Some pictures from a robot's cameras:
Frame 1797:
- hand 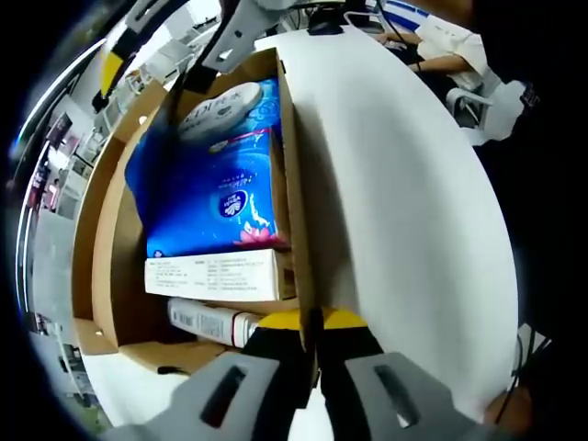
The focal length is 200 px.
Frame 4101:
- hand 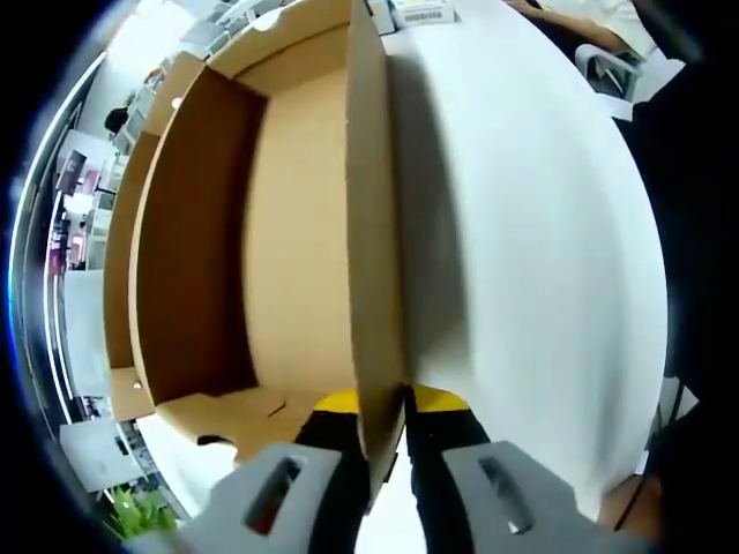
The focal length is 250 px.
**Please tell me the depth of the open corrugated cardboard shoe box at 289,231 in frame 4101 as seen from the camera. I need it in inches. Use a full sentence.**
The depth of the open corrugated cardboard shoe box at 289,231 in frame 4101 is 6.9 inches.

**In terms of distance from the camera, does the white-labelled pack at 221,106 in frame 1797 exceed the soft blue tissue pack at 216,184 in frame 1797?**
Yep.

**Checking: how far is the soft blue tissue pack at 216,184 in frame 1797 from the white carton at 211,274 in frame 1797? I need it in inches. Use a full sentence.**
The real-world distance between the soft blue tissue pack at 216,184 in frame 1797 and the white carton at 211,274 in frame 1797 is approximately 2.7 inches.

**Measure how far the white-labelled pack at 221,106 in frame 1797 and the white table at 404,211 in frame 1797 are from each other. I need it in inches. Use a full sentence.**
Going straight from the white-labelled pack at 221,106 in frame 1797 to the white table at 404,211 in frame 1797 covers 8.4 inches.

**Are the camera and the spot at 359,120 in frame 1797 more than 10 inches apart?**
Nope.

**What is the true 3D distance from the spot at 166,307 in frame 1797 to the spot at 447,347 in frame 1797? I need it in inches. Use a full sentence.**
Taking depth into account, the spot at 166,307 in frame 1797 and the spot at 447,347 in frame 1797 are 10.5 inches apart.

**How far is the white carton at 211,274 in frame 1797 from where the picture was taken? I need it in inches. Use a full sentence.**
The estimated depth of the white carton at 211,274 in frame 1797 from the camera is 4.2 inches.

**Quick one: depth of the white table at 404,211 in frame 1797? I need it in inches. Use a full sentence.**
Judging by eye, the white table at 404,211 in frame 1797 is 6.3 inches from the camera.

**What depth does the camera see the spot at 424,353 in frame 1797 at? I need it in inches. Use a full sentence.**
Relative to the camera, the spot at 424,353 in frame 1797 sits at a depth of 4.6 inches.

